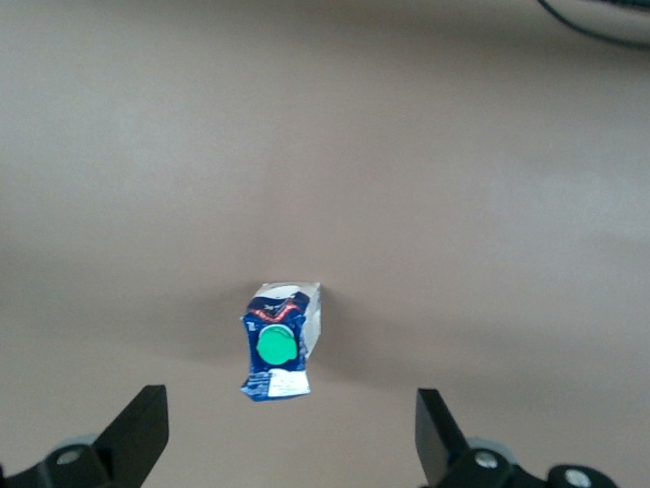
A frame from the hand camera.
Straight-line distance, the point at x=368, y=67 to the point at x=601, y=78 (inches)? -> About 11.5 inches
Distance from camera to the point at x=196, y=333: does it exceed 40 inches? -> No
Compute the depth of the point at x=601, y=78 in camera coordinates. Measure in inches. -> About 20.7 inches
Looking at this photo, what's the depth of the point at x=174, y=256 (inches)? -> About 21.9 inches
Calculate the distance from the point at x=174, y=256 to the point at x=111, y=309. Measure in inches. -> About 4.4 inches
